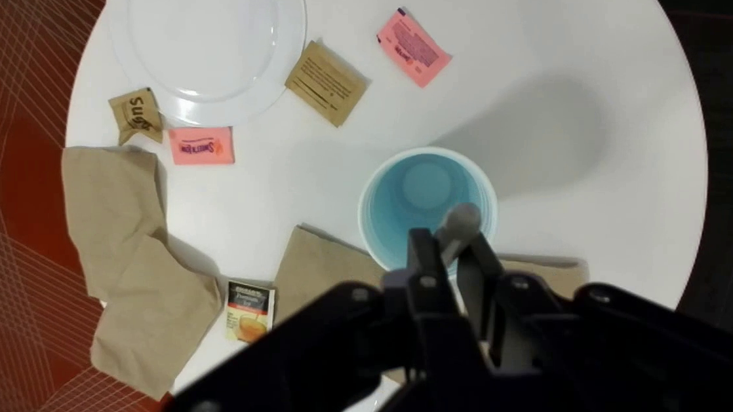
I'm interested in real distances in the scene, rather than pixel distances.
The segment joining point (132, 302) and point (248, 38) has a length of 293 mm.
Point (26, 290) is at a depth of 833 mm.
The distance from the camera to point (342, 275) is 466 mm.
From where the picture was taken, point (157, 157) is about 462 mm away.
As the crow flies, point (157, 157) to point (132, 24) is 122 mm.
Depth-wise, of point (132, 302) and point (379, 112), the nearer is point (379, 112).
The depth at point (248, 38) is 426 mm.
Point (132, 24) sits 433 mm from the camera.
